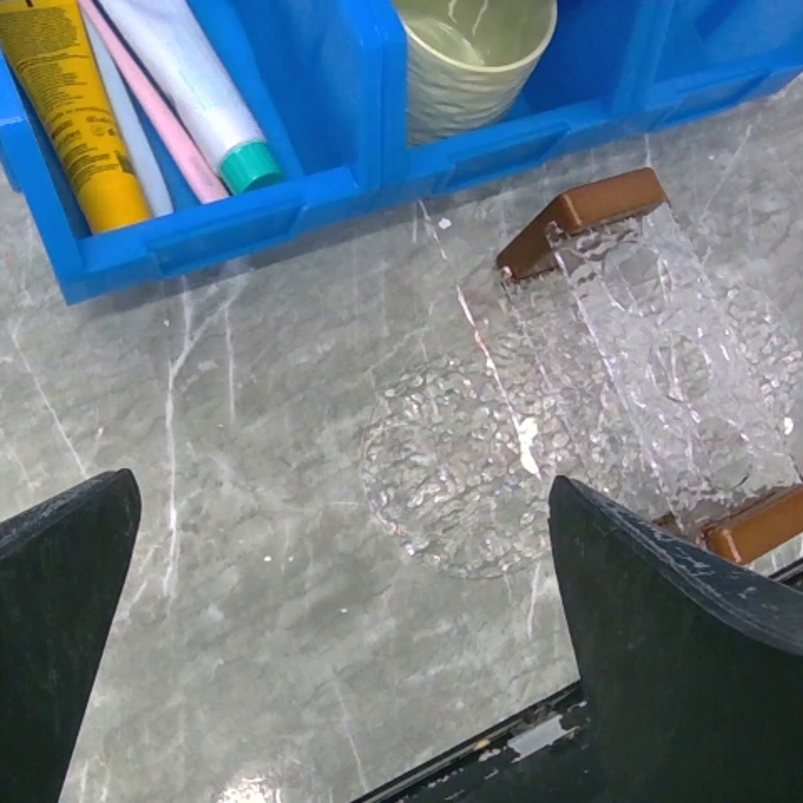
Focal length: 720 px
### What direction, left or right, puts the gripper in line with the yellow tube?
Left.

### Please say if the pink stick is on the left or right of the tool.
Left.

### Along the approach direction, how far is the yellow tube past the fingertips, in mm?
223 mm.

